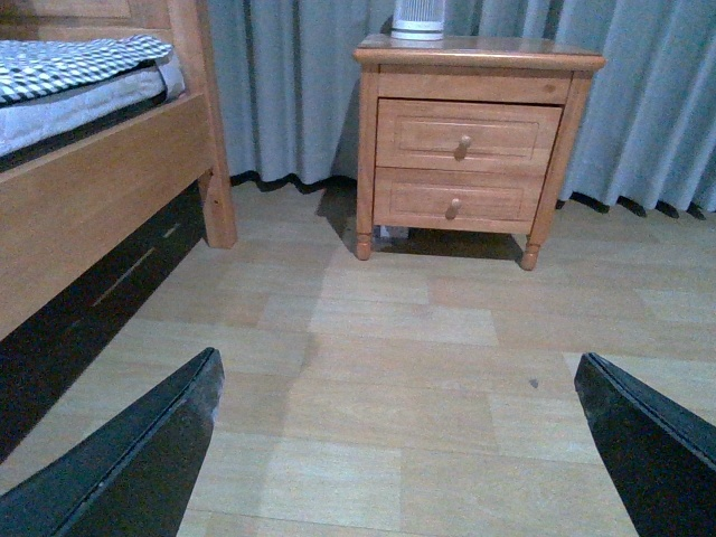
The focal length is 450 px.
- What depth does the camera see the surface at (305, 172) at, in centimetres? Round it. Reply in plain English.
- The distance from the camera to the surface at (305, 172) is 131 centimetres.
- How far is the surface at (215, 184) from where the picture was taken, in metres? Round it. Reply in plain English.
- Measured from the camera, the surface at (215, 184) is 1.02 metres away.
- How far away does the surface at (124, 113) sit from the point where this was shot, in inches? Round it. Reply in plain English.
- Measured from the camera, the surface at (124, 113) is 29 inches away.
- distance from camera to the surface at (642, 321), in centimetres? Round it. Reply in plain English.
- In camera coordinates, the surface at (642, 321) has a depth of 93 centimetres.
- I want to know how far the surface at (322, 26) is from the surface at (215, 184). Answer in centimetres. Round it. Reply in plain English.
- The distance from the surface at (322, 26) to the surface at (215, 184) is 48 centimetres.
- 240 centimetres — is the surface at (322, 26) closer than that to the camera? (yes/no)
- Yes.
